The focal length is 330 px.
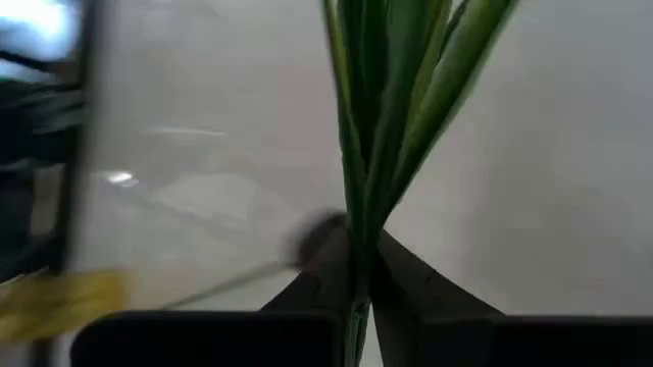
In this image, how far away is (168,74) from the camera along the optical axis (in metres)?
0.349

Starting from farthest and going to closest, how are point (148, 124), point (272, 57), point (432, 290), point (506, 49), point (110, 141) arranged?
point (110, 141) > point (148, 124) > point (272, 57) > point (506, 49) > point (432, 290)

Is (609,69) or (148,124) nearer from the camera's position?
(609,69)

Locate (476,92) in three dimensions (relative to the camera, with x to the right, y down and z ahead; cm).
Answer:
(7.5, -4.7, 16.7)

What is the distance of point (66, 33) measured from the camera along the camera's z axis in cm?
51.3

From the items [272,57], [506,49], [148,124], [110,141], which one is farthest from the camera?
[110,141]

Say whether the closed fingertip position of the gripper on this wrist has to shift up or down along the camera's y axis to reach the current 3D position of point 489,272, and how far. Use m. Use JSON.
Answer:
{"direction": "down", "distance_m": 0.024}

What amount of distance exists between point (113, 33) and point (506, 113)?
502mm

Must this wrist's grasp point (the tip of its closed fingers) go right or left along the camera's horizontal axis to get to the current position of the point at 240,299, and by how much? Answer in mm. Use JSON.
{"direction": "left", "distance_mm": 81}

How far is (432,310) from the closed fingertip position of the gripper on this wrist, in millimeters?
51

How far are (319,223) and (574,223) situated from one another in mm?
137

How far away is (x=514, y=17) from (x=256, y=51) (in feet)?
0.615

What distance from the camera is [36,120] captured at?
1.500ft

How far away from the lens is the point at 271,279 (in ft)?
0.795

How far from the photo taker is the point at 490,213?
16.0 cm

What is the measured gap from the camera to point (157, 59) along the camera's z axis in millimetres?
366

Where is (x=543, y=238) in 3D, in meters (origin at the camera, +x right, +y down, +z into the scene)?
(0.096, 0.024, 0.147)

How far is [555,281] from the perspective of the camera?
143 mm

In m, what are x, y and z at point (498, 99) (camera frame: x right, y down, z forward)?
(0.083, -0.042, 0.161)

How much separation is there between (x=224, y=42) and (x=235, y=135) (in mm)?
89

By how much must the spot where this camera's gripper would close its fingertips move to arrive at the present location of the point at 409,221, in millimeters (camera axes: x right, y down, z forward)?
(34, 2, 75)

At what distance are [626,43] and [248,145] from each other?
9.08 inches

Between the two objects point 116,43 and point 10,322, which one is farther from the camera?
point 116,43

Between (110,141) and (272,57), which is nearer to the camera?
(272,57)

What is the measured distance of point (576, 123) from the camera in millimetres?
142

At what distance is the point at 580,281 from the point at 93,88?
1.920 ft

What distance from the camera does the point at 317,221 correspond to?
0.221m
